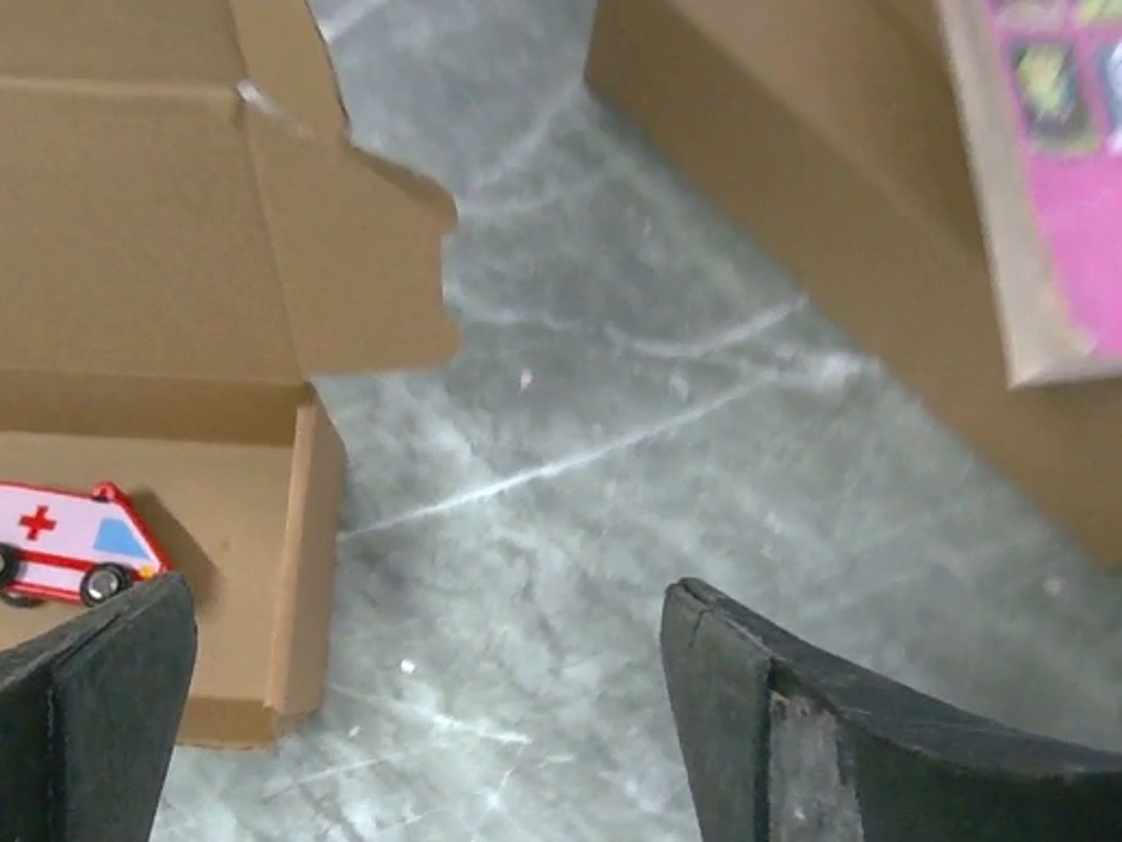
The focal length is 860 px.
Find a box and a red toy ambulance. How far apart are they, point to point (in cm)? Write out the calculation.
Box: pixel (77, 222), depth ≈ 20.4 cm
Red toy ambulance: pixel (37, 543), depth ≈ 27.5 cm
Difference in the image plane ≈ 9.3 cm
Depth difference = 27.5 − 20.4 = 7.1 cm
Straight-line distance = √(difference in the image plane² + depth difference²) = √(9.3² + 7.1²) = 11.7 cm
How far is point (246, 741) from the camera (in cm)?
23.6
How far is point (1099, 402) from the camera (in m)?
0.241
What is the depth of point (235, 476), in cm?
30.1
